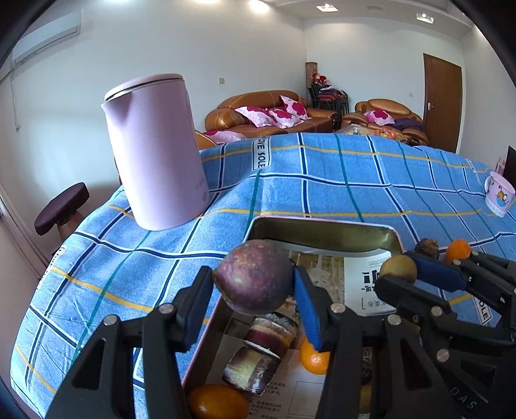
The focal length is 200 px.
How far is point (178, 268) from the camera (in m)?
0.209
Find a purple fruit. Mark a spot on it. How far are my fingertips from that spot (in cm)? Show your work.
Where the fingertips would meet: at (252, 271), depth ≈ 13.1 cm
Purple fruit: at (255, 277), depth ≈ 10.1 cm
Forward = object depth - fingertip depth = 10.1 - 13.1 = -3.0 cm
Right of the fingertips ≈ 0.2 cm
Down from the fingertips ≈ -0.5 cm
Distance = √(forward² + right² + down²) = √((-3.0)² + 0.2² + (-0.5)²) = 3.0 cm
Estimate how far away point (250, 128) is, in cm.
193.9
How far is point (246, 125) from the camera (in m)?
2.080
